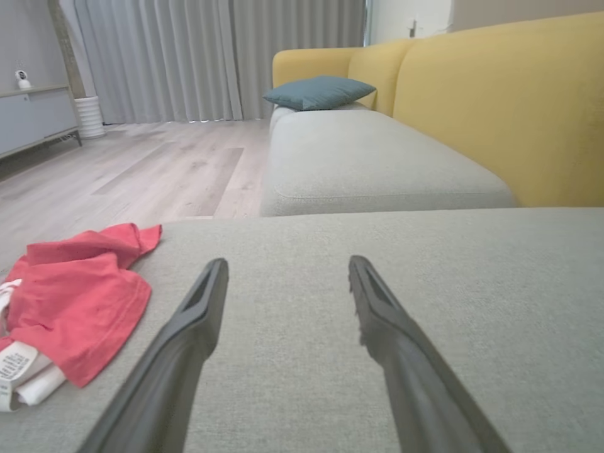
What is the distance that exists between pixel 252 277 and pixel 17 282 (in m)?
0.249

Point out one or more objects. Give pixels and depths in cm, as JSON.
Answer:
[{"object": "teal pillow", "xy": [319, 91], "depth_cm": 168.2}]

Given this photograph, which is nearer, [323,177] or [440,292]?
[440,292]

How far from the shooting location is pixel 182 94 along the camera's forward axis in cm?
354.1

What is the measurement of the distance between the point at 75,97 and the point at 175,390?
12.109 feet

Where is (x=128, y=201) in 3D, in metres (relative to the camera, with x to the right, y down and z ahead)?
(-0.887, -0.131, 1.526)

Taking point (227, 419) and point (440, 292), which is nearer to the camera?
point (227, 419)

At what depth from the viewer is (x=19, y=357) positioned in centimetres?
21.9

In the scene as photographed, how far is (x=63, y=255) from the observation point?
0.936ft

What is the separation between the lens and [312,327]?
27.2 centimetres

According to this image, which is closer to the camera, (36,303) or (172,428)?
(172,428)

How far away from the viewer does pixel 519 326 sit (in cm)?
26.5

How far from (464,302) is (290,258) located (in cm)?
18.8

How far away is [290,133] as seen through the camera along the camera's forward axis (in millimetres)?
1158

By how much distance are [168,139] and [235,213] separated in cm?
184.3

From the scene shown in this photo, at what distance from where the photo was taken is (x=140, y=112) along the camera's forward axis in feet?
11.842

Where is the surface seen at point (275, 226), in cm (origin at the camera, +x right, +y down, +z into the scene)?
(-4.0, 0.0, 46.0)

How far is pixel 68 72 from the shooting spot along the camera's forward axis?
2739mm
